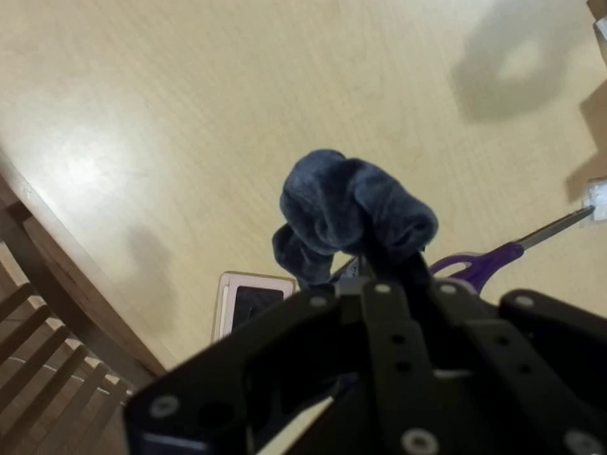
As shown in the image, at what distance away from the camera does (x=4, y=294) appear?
4.590 feet

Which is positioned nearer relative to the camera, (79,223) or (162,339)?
(79,223)

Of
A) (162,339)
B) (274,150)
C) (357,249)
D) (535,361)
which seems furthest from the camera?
(162,339)

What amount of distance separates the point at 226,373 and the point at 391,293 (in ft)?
0.173

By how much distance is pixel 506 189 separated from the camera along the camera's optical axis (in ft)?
1.608

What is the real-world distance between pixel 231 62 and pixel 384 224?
0.337 meters

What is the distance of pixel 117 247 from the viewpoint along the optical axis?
498mm

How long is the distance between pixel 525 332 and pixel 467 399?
0.034 metres

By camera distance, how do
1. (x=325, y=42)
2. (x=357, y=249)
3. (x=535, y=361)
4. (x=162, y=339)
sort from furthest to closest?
(x=162, y=339) → (x=325, y=42) → (x=357, y=249) → (x=535, y=361)

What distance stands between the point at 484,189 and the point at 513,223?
0.053 metres

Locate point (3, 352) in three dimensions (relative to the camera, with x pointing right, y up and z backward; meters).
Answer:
(-0.430, -0.180, -0.670)

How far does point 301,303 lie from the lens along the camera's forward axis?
0.389 ft

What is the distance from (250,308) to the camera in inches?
20.30

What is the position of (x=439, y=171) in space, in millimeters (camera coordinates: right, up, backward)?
(142, 58, -481)

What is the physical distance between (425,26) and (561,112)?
0.165m

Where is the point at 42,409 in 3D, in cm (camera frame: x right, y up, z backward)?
(-37.8, -26.3, -67.4)

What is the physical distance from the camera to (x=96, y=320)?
32.51 inches

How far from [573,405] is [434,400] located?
0.023 m

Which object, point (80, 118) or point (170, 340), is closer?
point (80, 118)

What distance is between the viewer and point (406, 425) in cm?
7.2

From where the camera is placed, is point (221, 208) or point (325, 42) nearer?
point (325, 42)

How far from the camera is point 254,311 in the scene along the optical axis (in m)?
0.517

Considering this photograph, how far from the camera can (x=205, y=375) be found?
0.306 ft
